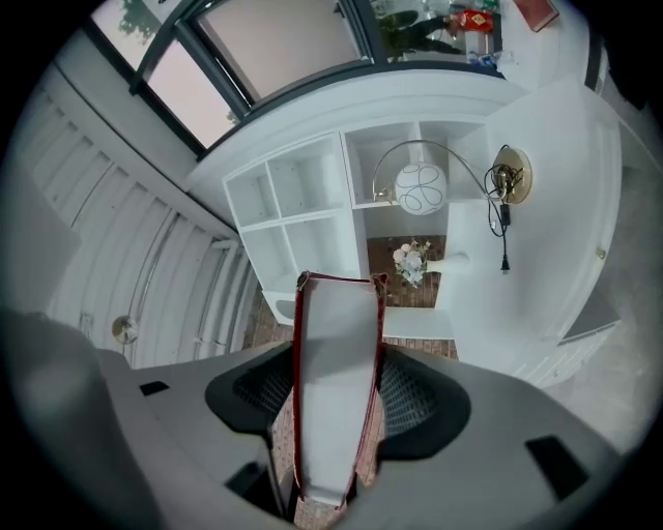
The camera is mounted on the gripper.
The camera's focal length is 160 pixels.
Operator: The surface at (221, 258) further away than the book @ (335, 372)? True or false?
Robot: true
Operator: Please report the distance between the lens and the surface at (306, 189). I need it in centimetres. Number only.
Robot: 89.5
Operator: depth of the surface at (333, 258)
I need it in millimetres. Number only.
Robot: 1045
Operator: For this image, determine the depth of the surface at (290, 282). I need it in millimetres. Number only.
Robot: 1058
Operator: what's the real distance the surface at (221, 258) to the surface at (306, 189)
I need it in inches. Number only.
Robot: 59.3
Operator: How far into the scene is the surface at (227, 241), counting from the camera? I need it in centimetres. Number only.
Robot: 152.6
